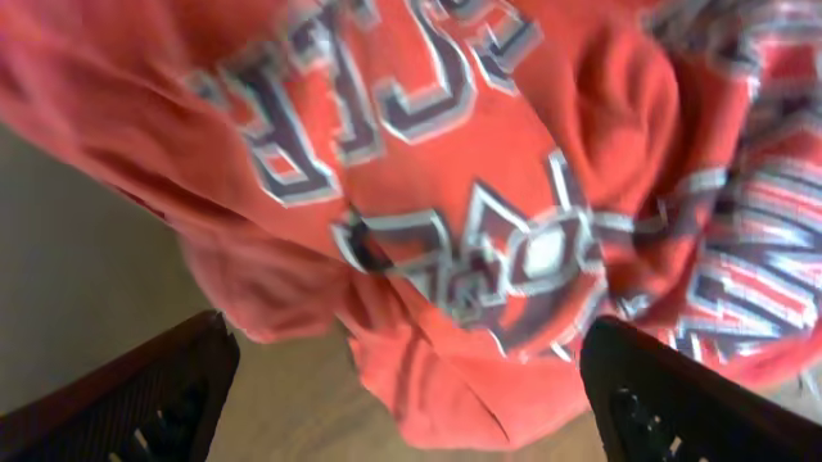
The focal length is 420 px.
planar fingertip move to the lettered shirt near (448,167): Right by 1.2 cm / up by 3.7 cm.
the lettered shirt near (448,167) approach-axis distance ahead of gripper: 4.8 cm.
